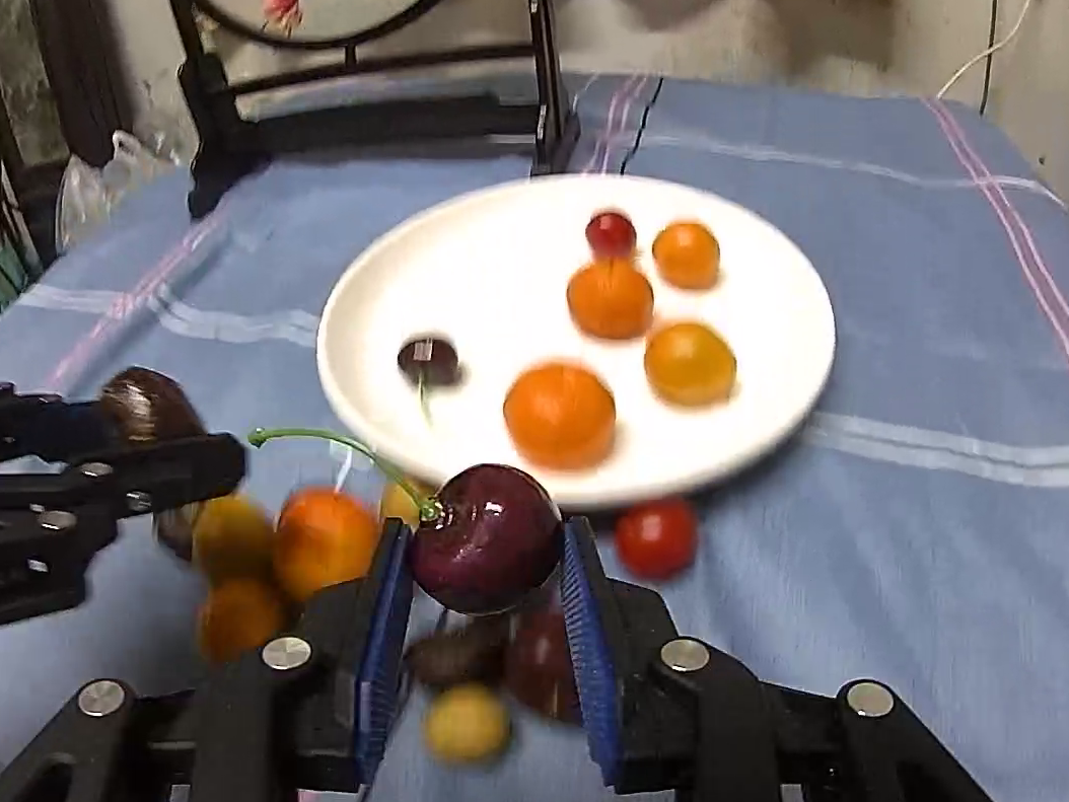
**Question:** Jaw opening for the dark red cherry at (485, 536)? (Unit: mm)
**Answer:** 29 mm.

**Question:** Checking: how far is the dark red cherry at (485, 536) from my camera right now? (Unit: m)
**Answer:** 0.109 m.

